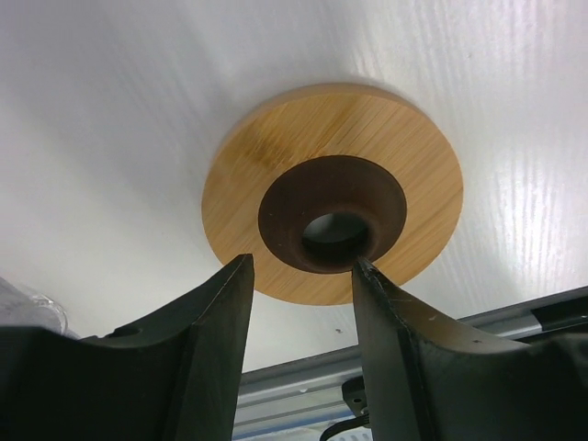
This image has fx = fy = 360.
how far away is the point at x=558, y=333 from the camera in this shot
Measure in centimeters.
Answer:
around 24.1 centimeters
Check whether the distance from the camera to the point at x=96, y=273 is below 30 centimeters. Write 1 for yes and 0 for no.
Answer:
1
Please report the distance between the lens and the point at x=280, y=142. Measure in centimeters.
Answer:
around 14.0 centimeters
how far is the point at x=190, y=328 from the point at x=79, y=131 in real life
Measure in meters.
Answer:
around 0.116 meters
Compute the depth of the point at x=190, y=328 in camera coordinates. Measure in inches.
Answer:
around 3.0 inches
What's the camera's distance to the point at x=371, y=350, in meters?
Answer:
around 0.107 meters
